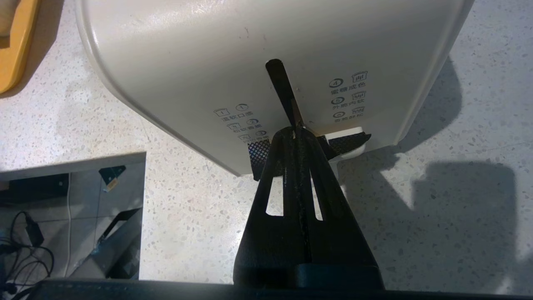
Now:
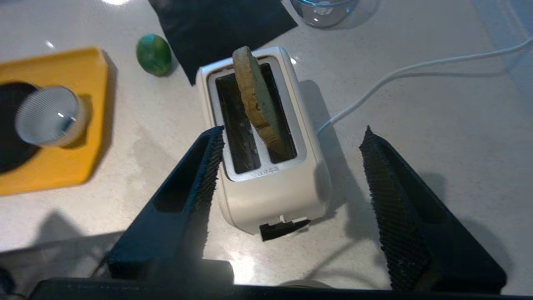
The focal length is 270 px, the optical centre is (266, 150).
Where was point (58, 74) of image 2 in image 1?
out of view
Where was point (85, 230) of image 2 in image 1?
[4, 162]
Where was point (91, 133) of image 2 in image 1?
[31, 25]
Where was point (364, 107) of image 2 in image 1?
out of view
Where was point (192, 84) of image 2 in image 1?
out of view
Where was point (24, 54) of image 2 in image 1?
out of view
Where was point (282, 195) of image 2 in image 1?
out of view
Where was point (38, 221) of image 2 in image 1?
out of view
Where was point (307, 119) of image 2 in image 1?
out of view
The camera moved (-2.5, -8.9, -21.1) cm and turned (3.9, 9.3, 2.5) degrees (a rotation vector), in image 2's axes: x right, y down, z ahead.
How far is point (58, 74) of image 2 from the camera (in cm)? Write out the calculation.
In image 1: out of view, so can't triangulate
Depth ≈ 56.8 cm
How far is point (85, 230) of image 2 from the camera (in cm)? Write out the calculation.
In image 1: (4, 162)
Lens distortion: small
Without the rotation = (4, 162) rotated by (-3.9, -9.3, -2.5) degrees = (-99, 200)
Parallax in x = -99 - 85 = -184 px
Pixels from centre = -99 - 266 = -365 px
Depth = (focal length · move right - pixels from centre · move ahead) / parallax = (270 · (-2.5) - (-365) · (-21.1)) / (-184) = (-675 - 7701.5) / (-184) = -8376.5 / (-184) = 45.5 cm
